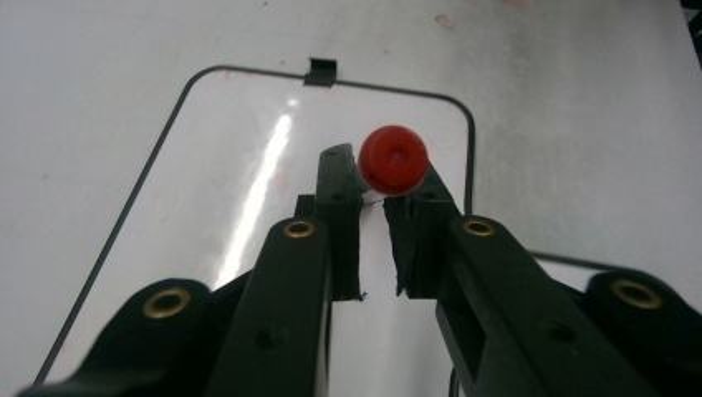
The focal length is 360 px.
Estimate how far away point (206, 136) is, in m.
0.19
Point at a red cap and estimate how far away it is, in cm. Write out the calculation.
Pixel: (393, 161)
Opposite edges: (393, 126), (393, 194)
Size in the image = 194 - 126 = 68 px
Actual size ~ 1.5 cm
Distance = focal length * actual size / size in the image = 360 * 1.5 / 68 = 7.9 cm
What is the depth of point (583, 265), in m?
0.16
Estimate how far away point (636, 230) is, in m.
0.17
